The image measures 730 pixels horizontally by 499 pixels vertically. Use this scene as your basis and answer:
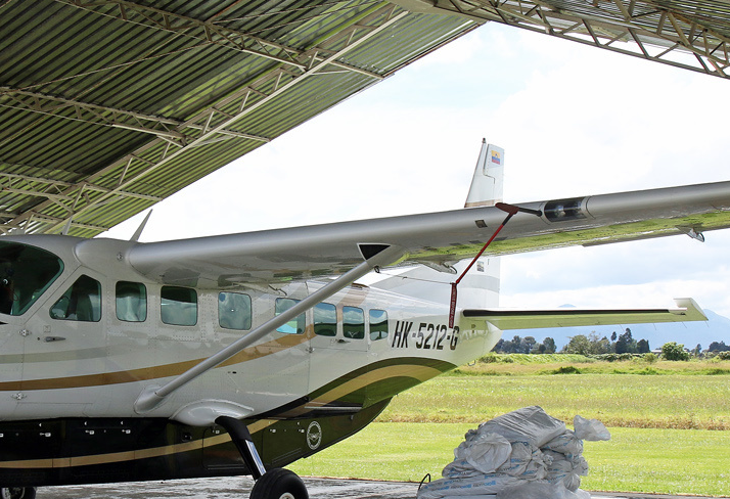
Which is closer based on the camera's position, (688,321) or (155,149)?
(688,321)

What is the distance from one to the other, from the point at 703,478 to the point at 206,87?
1254 cm

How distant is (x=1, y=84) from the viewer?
62.5ft

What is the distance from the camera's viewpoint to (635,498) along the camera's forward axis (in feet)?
46.6

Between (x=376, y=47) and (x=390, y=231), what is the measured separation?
13803mm

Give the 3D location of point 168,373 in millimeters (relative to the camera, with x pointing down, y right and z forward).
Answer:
(1282, -2032, 10388)

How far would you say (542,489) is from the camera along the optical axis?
33.6ft

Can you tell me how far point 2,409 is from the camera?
8.86 meters

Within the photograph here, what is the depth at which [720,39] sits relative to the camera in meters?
14.0

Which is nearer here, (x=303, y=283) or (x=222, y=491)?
(x=303, y=283)

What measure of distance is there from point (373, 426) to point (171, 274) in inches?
1035

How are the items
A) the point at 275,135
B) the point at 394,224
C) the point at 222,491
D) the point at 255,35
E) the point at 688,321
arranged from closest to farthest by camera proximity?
the point at 394,224 < the point at 688,321 < the point at 222,491 < the point at 255,35 < the point at 275,135

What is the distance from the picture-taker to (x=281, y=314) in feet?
34.2

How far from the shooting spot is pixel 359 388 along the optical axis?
13028mm

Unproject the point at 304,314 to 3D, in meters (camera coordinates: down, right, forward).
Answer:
(0.78, -0.73, 12.13)

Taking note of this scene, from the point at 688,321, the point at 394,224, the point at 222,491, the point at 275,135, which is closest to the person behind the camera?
the point at 394,224

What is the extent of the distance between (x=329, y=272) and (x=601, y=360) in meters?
57.9

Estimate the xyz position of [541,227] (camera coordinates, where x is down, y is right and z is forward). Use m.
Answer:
(-0.18, 1.51, 8.92)

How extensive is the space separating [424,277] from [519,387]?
120 ft

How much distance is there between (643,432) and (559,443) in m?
22.7

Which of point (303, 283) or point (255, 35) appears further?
point (255, 35)

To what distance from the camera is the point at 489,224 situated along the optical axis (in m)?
8.78

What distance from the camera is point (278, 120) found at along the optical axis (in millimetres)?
24486
